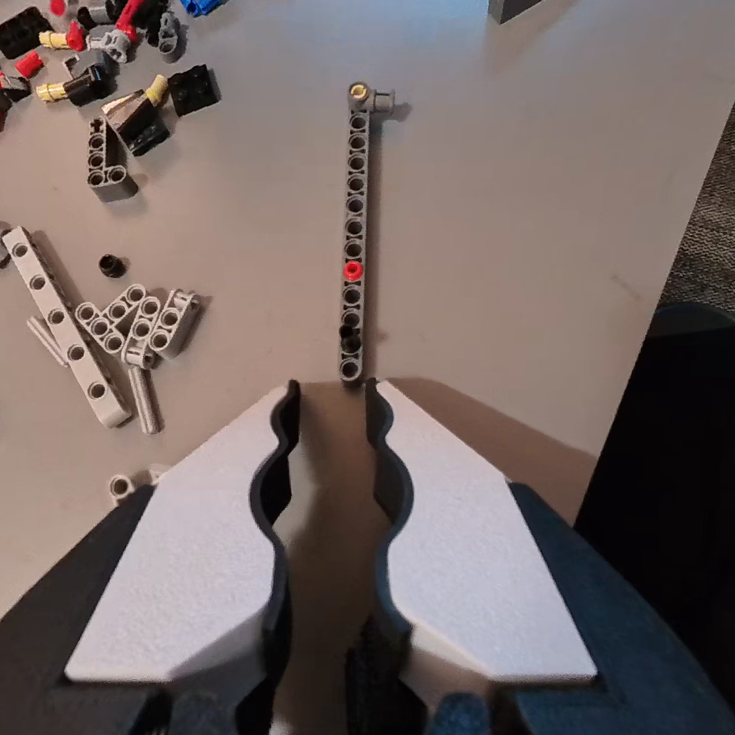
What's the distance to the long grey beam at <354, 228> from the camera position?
17.1 cm or so.
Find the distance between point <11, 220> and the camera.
Looks like 19.0 cm.
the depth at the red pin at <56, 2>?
It's 22.3 cm away.
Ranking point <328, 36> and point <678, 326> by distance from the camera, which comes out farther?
I think point <678, 326>.
